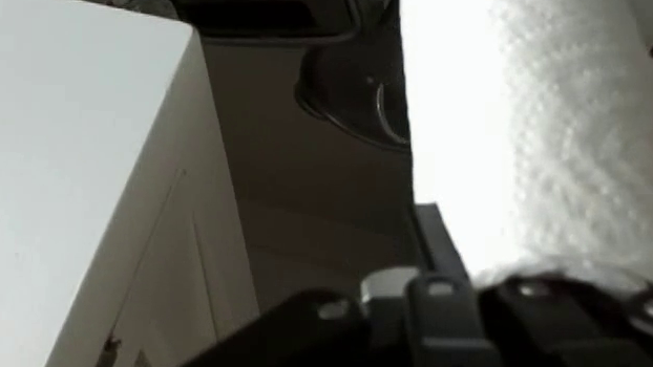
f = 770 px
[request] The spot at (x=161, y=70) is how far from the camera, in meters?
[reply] 0.276 m
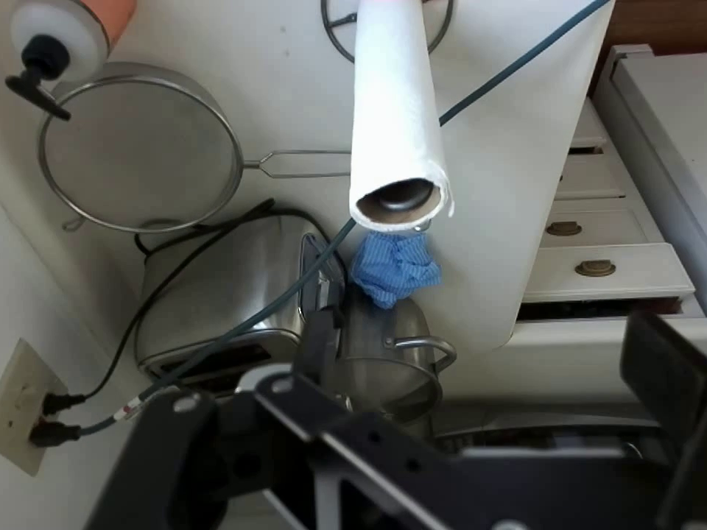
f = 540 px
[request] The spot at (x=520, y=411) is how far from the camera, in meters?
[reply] 1.092 m
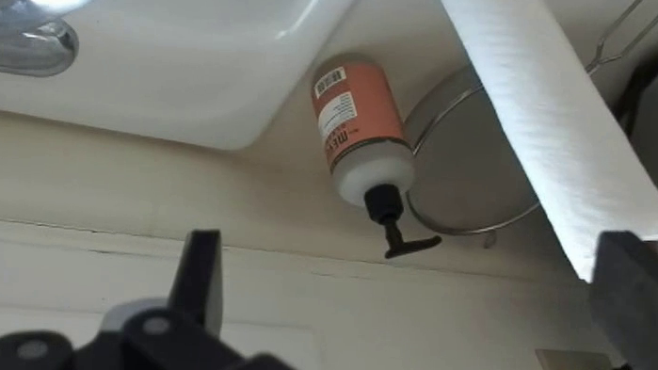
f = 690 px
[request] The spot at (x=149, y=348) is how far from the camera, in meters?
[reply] 0.107 m
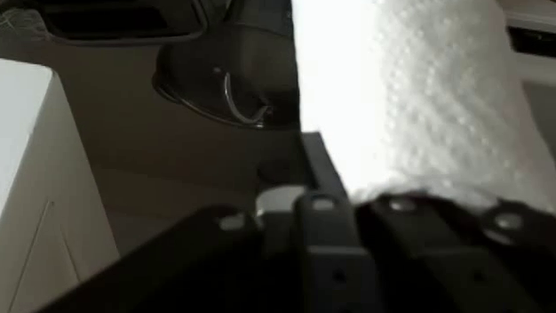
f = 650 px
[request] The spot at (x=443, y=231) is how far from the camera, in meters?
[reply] 0.121 m
